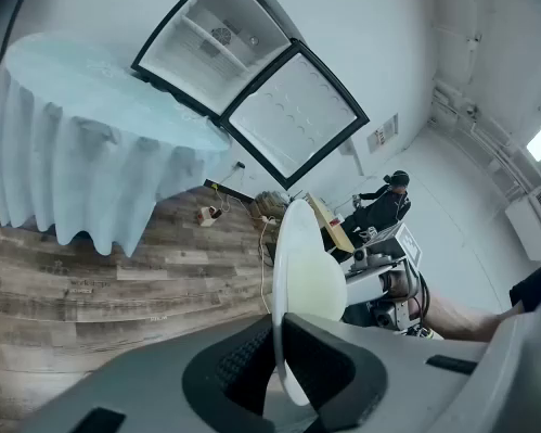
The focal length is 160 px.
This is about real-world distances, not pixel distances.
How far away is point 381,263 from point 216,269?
110.5 cm

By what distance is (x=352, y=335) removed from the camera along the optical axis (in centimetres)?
6.1

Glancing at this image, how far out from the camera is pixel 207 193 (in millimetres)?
1591

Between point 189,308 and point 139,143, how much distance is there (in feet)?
2.775

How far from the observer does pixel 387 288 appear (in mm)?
183

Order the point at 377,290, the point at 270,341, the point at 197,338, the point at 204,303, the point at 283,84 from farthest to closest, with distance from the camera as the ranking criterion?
the point at 204,303 > the point at 283,84 > the point at 377,290 > the point at 270,341 > the point at 197,338

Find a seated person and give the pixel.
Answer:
(382,205)

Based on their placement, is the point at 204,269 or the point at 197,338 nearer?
the point at 197,338

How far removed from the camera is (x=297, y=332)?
0.080 m

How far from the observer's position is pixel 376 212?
148.0 cm

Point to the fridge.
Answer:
[253, 75]

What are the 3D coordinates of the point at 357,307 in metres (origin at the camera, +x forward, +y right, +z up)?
(0.200, 0.126, -0.134)

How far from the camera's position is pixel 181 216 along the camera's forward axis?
1173mm

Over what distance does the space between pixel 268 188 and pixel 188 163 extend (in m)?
1.656

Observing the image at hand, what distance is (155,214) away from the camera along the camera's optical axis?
99.9cm

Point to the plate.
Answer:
(305, 277)

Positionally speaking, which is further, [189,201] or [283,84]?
[189,201]

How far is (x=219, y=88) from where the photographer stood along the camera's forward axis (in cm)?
69.3

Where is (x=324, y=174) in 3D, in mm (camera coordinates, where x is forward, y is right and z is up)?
(2006, 689, 551)

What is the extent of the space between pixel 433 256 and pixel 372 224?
1222 mm
